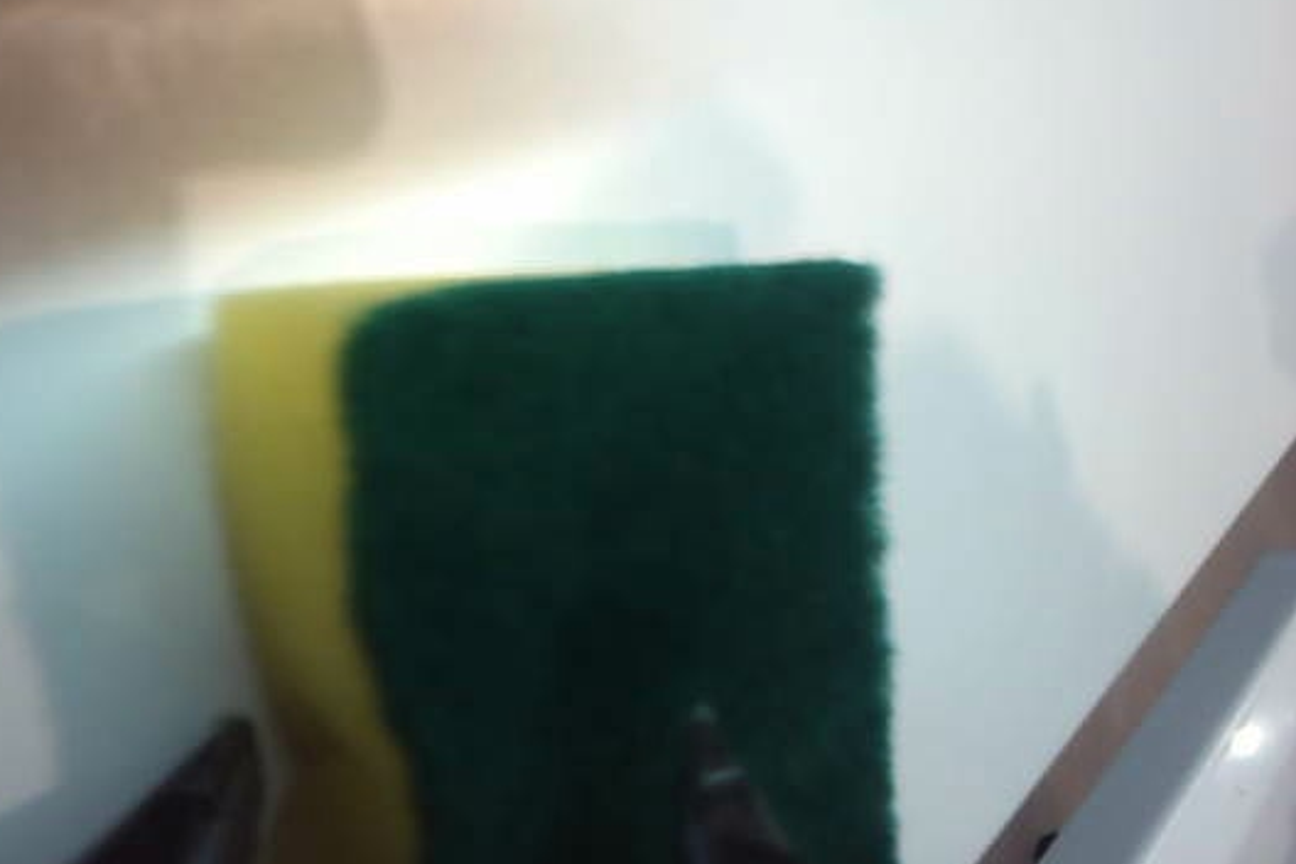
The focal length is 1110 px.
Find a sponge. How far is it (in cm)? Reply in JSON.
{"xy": [543, 516], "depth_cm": 9.2}
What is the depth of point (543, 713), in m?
0.092
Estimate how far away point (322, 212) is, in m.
0.111
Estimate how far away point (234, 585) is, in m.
0.104
